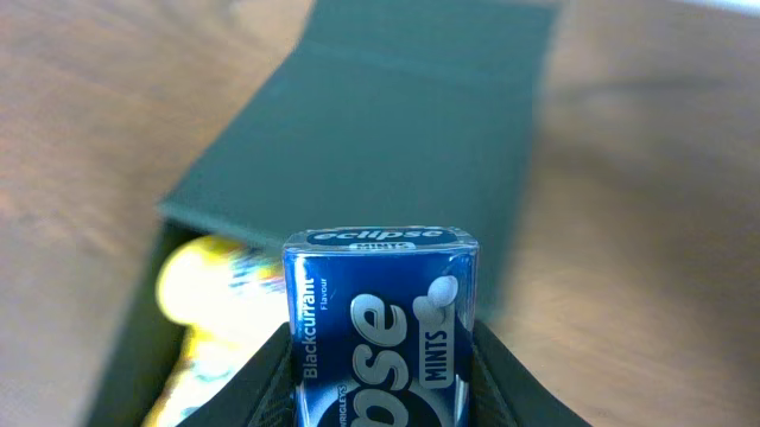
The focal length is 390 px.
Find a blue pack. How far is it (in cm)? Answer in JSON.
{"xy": [381, 280], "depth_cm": 7.3}
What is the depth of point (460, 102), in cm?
29.3
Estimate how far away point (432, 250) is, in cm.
7.3
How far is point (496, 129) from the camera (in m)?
0.284
